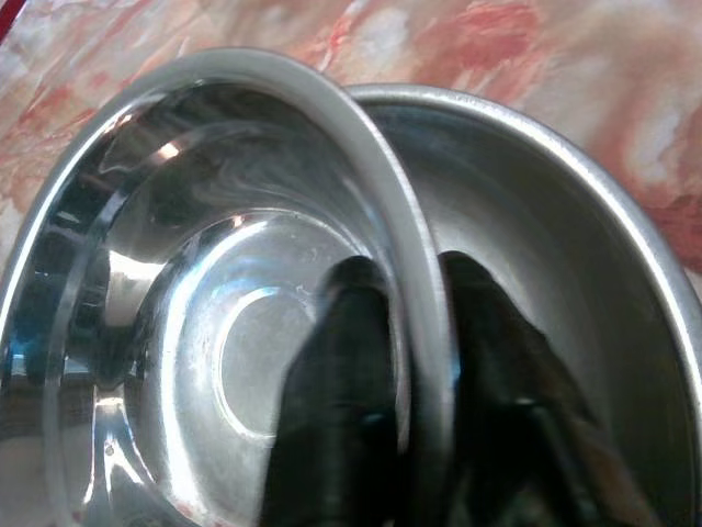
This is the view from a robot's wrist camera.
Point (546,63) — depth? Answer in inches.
Point (546,63) has a depth from the camera of 6.1 inches.
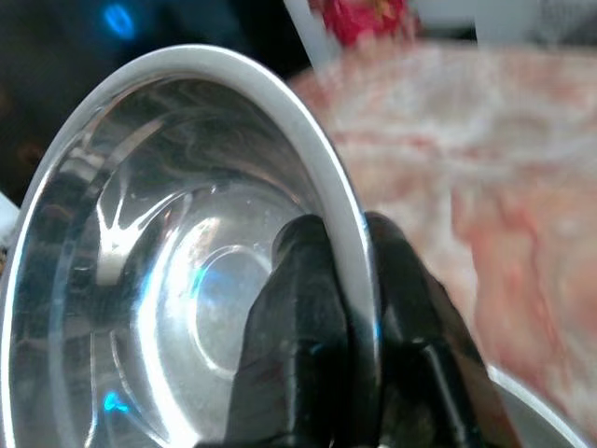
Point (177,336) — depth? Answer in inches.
Point (177,336) has a depth from the camera of 5.4 inches.
